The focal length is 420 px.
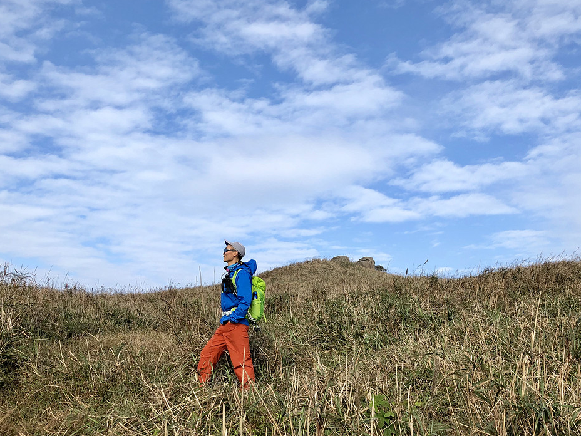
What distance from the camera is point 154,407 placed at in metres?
4.15

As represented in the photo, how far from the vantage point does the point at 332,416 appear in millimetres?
3716

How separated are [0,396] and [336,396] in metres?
4.67

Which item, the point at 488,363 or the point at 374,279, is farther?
the point at 374,279

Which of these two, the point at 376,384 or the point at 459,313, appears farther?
the point at 459,313

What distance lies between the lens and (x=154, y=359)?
6.14 m

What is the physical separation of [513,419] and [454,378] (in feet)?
3.62

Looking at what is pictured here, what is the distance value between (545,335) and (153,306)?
9322 mm

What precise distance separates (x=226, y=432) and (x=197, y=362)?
121 inches

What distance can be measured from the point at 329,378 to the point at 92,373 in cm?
338

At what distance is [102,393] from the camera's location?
533 cm

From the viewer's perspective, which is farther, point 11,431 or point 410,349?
point 410,349

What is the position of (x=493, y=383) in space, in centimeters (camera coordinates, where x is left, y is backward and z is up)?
(-198, -410, -162)

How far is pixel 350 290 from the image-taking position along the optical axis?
10582 mm

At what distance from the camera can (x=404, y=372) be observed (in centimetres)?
494

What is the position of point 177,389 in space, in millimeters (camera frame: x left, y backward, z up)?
(1309, -4916, -2001)

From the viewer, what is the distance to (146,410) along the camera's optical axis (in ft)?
14.0

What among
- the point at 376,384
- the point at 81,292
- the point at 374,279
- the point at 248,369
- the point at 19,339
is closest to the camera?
the point at 376,384

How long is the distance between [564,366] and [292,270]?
1918 centimetres

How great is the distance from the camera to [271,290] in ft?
45.0

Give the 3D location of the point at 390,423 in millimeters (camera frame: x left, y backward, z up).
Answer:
(-872, -3652, -1790)

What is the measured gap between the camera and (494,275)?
10703mm

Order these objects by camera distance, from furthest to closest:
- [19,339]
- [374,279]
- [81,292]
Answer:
[374,279], [81,292], [19,339]
